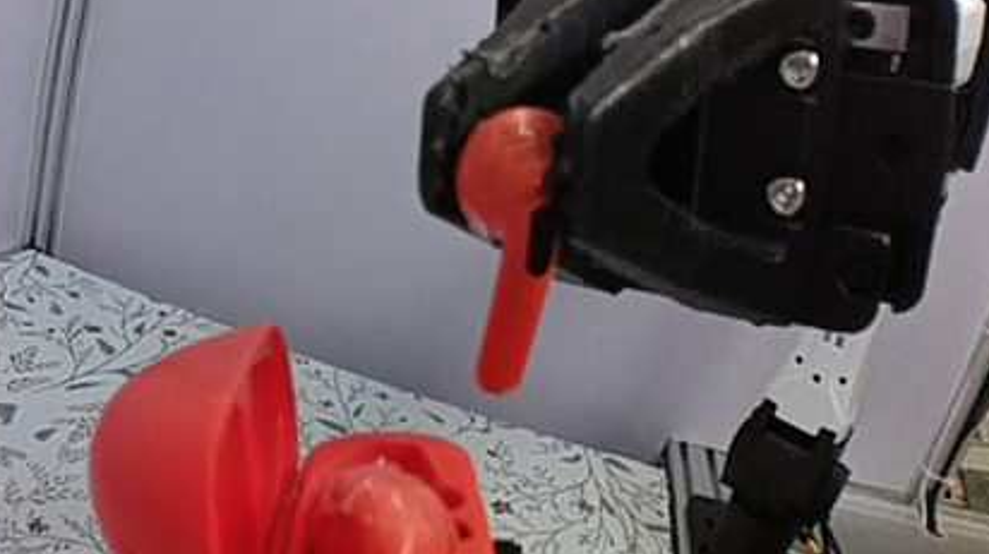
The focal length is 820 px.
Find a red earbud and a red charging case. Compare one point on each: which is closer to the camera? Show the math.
Red earbud: at (512, 149), depth ≈ 8.9 cm
Red charging case: at (361, 545), depth ≈ 6.0 cm
Compare the depths: 6.0 < 8.9
Answer: red charging case
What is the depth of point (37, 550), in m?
0.419
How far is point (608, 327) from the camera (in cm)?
75.1
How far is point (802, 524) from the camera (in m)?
0.487
